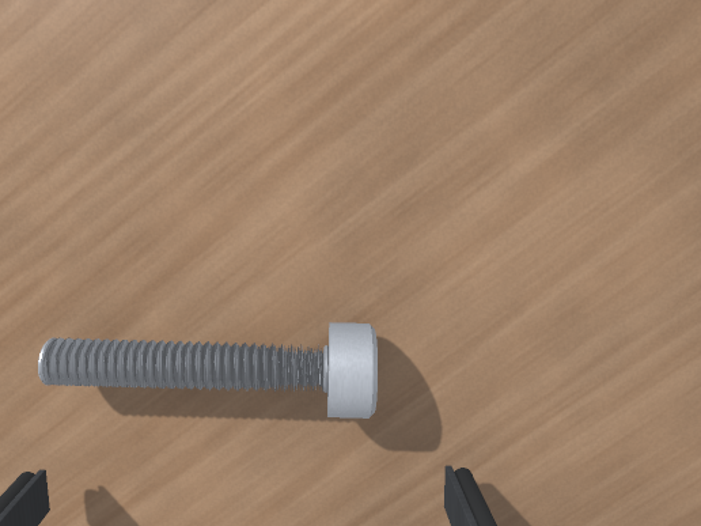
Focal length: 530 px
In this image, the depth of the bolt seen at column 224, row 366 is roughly 12.6 cm.
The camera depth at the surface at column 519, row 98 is 13.2 cm.
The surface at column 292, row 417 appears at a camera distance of 14.7 cm.
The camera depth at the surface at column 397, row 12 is 12.6 cm.
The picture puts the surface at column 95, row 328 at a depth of 13.9 cm.
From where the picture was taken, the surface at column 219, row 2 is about 12.4 cm away.
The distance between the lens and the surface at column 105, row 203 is 13.2 cm.
